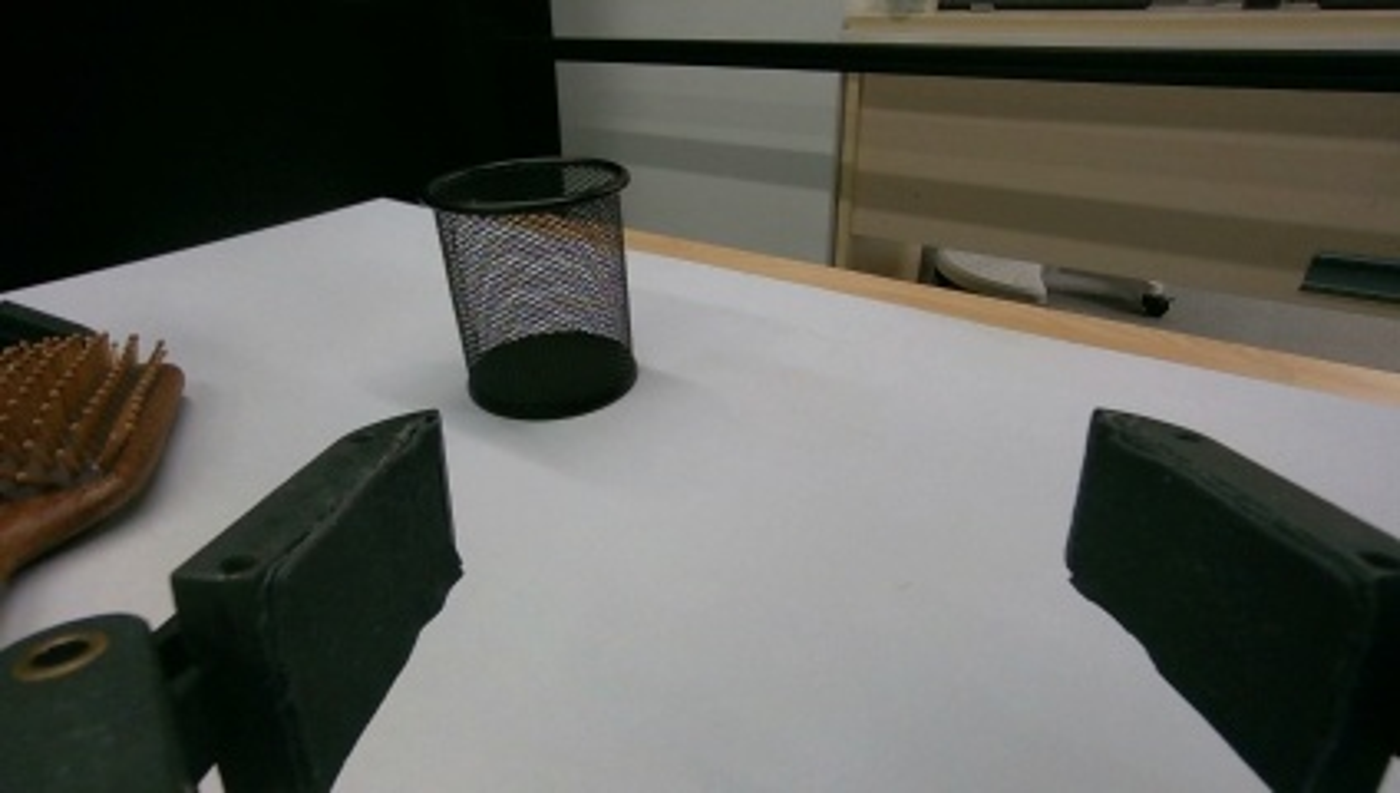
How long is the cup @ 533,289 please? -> approx. 0.13 m
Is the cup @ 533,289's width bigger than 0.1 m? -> no
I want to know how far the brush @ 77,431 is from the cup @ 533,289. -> approx. 0.18 m
